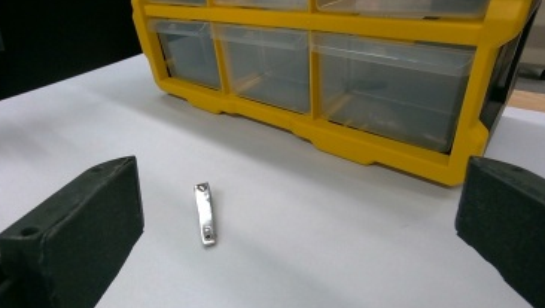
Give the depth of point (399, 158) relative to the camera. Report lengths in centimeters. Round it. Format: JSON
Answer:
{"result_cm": 25}
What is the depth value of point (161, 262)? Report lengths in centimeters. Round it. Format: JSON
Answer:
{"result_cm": 22}
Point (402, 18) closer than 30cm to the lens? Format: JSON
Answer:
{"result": true}
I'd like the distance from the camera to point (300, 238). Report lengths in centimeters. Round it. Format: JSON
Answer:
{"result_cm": 22}
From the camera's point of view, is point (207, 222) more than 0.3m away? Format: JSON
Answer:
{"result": false}
